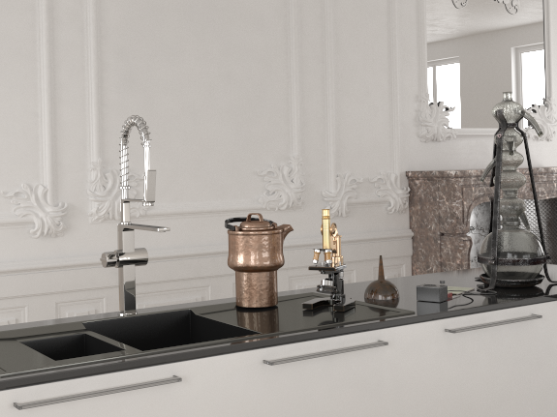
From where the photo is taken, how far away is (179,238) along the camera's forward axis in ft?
17.3

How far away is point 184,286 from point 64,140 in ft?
3.83

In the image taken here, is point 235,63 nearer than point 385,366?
No

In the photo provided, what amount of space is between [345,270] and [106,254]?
3.67 m

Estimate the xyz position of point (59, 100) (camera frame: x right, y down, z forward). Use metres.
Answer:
(-1.24, -0.62, 4.80)

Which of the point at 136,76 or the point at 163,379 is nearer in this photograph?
the point at 163,379

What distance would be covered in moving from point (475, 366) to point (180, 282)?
298 centimetres

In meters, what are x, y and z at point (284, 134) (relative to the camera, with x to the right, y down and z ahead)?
(0.04, -0.50, 5.68)

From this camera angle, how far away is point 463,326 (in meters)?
2.49

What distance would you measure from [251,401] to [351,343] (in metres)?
0.33

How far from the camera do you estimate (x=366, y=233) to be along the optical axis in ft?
19.9

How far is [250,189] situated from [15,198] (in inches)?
60.3

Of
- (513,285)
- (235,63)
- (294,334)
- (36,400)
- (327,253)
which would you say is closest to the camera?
(36,400)

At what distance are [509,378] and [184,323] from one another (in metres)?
0.98

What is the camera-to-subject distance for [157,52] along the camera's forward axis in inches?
202

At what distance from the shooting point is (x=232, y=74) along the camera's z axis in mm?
5436

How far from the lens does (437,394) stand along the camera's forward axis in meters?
2.44

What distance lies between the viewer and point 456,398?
2.48 metres

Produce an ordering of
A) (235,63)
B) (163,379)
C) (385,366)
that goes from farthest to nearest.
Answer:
(235,63) → (385,366) → (163,379)

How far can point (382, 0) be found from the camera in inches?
241

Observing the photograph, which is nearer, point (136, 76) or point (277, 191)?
point (136, 76)

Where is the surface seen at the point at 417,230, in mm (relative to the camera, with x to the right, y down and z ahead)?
(1003, 158, 6262)

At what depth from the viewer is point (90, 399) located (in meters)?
1.86
